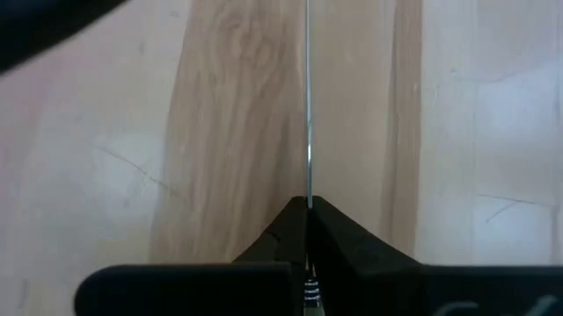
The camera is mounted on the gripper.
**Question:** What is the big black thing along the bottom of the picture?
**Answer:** It looks like part of the gripper the camera is mounted on.

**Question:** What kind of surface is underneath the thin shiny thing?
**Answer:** A wood-grain surface

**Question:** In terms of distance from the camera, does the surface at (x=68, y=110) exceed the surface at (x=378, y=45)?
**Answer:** No

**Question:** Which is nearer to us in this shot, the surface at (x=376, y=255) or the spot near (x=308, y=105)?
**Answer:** The surface at (x=376, y=255)

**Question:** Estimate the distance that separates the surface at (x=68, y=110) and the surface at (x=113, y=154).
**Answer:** 0.024 metres

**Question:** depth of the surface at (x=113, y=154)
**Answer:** 0.106 metres

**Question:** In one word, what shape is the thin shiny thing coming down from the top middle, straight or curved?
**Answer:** Straight

